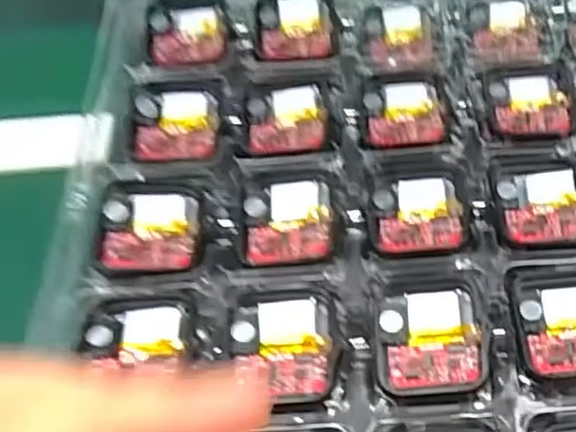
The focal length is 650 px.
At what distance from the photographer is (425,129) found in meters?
0.275

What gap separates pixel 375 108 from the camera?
11.32 inches

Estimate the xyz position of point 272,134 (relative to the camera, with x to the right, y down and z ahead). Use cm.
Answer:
(-0.4, -3.2, 28.8)

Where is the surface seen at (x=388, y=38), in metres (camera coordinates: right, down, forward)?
(0.050, -0.084, 0.331)

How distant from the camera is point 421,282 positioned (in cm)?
22.5

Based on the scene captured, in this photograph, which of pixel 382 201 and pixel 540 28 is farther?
pixel 540 28

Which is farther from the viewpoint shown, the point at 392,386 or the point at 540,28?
the point at 540,28

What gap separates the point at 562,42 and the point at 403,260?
0.143 meters

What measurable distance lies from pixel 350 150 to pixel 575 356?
12.5cm

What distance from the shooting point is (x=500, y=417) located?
7.62 inches

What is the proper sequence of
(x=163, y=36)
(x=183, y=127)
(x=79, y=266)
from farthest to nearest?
(x=163, y=36)
(x=183, y=127)
(x=79, y=266)

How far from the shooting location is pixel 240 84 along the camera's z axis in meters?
0.308

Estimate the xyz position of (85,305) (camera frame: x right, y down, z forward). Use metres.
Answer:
(-0.067, 0.032, 0.241)

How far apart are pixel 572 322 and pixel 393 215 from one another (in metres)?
0.079

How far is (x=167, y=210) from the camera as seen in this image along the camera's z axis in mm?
270

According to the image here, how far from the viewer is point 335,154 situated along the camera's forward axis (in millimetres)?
274

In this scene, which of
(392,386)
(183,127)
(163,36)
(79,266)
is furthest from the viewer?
(163,36)

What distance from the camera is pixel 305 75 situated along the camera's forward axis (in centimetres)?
30.8

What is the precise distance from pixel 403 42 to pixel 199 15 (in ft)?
0.308

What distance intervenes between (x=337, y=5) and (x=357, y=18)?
0.45 inches

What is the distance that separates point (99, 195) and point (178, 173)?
0.029 metres

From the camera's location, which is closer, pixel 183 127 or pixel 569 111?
pixel 569 111

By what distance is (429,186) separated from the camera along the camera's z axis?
25.6 cm
